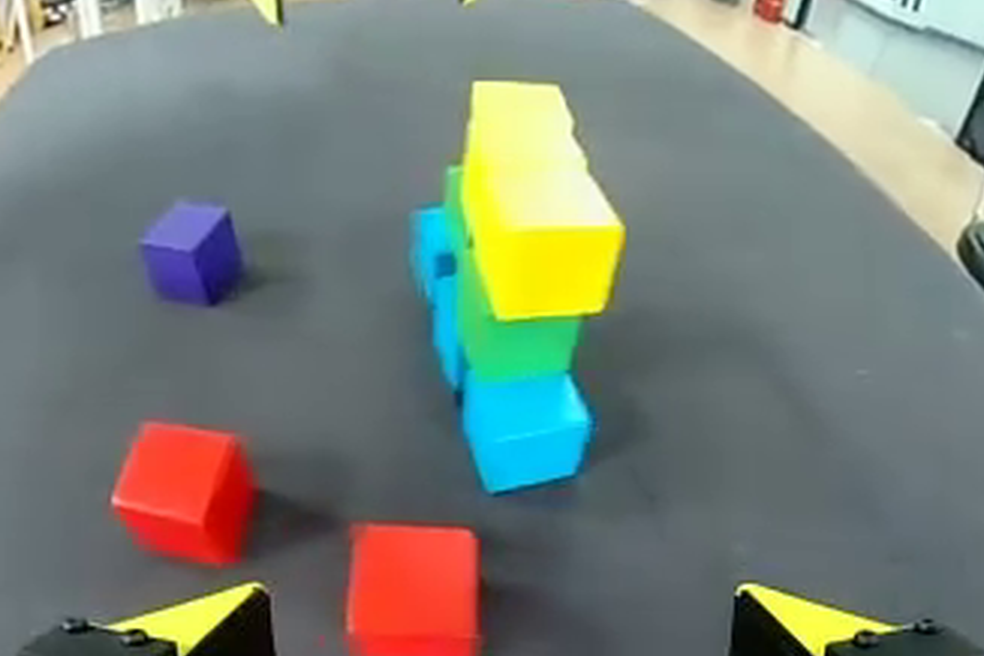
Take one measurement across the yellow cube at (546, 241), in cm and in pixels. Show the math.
Actual size ≈ 4.0 cm
Edge pixels: (546, 167), (546, 317)
Size in pixels = 317 - 167 = 150 px
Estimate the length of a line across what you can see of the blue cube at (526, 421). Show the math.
Actual size ≈ 3.4 cm
Edge pixels: (525, 381), (529, 487)
Size in pixels = sqrt((529 - 525)^2 + (487 - 381)^2) = 106 px
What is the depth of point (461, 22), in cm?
51.8
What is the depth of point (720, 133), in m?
0.413
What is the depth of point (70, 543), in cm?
16.3
